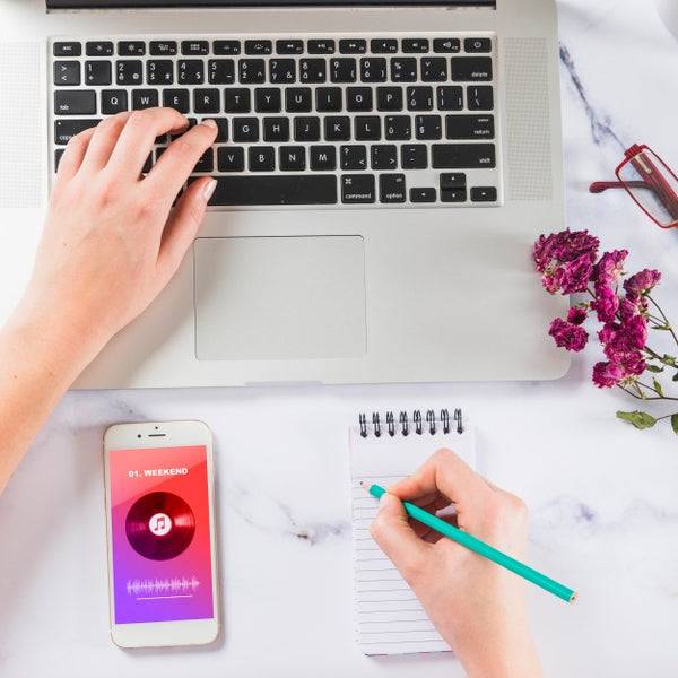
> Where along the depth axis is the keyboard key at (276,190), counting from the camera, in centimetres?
68.9 cm
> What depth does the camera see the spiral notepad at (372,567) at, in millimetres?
710 mm
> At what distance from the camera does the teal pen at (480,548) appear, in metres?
0.637 m
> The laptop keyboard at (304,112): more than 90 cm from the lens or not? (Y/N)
N
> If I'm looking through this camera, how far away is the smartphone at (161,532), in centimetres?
70.8 cm
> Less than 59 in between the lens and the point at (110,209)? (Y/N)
Y
